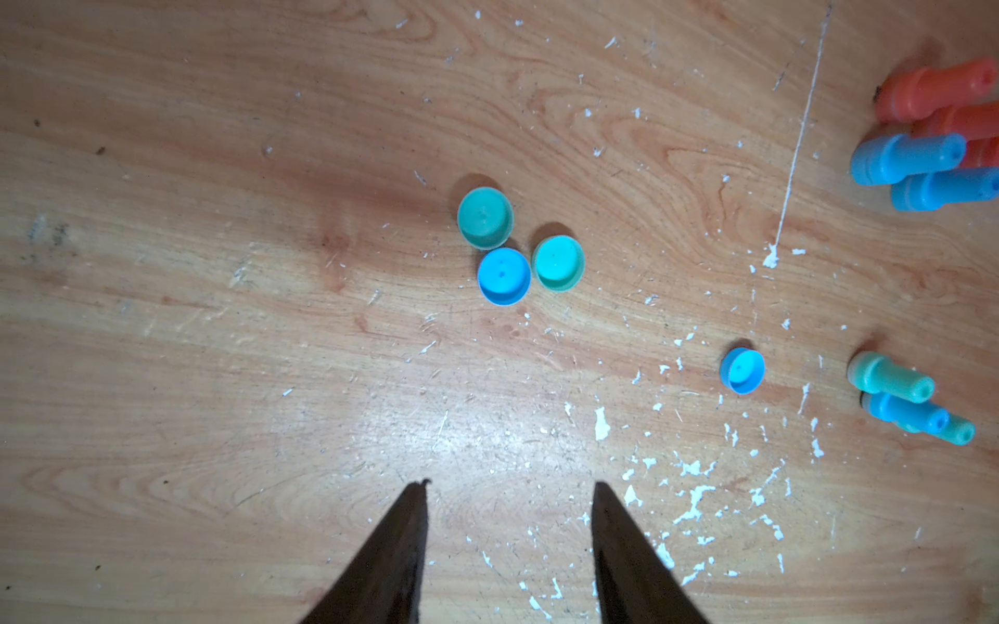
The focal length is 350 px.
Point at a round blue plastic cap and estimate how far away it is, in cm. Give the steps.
Pixel: (504, 269)
Endpoints: (477, 277), (530, 277)
Apparent size = 530 - 477 = 53 px
True size: about 2.7 cm
Depth = focal length * true size / apparent size = 350 * 2.7 / 53 = 17.8 cm
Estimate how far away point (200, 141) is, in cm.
13.9
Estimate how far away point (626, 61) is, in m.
0.171
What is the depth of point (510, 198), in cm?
17.1
